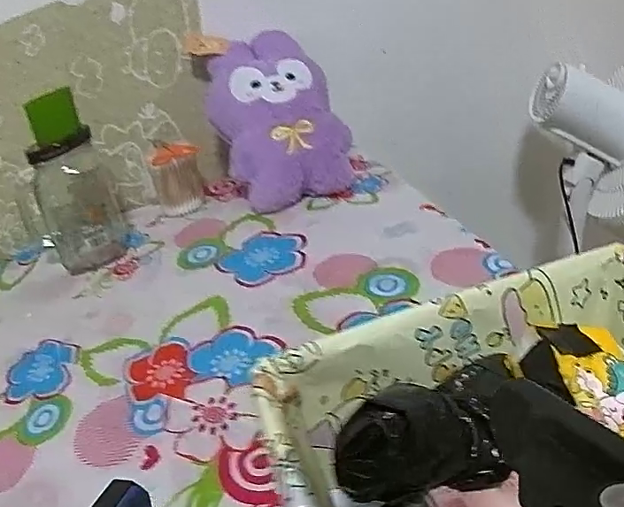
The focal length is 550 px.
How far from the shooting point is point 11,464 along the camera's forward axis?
1.048 ft

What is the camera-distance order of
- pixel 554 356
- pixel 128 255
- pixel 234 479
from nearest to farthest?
pixel 554 356 < pixel 234 479 < pixel 128 255

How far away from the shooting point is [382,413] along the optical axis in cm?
16.8

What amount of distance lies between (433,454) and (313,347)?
0.066 m

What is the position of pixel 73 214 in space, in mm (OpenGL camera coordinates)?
(-240, 45, -514)

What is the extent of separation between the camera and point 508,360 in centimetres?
21.1

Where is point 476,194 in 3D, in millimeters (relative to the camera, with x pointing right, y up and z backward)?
(261, 99, -846)

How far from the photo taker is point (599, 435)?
7.4 centimetres

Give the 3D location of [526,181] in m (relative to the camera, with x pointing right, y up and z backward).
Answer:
(0.357, 0.129, -0.866)

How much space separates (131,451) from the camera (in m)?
0.315

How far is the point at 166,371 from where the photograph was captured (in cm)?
37.8

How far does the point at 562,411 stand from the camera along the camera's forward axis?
84 millimetres

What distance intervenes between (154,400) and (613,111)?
0.642 metres

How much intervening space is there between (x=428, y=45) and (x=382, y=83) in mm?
88

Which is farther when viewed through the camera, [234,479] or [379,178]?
[379,178]

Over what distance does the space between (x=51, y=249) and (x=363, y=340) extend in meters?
0.540

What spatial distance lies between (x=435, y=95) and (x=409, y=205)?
0.288 meters

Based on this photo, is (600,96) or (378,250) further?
(600,96)

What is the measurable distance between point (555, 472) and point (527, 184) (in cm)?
87.0

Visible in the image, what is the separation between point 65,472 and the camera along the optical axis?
1.005ft

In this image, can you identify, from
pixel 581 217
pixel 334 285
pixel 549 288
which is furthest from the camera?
pixel 581 217

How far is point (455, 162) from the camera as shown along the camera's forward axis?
0.807 meters
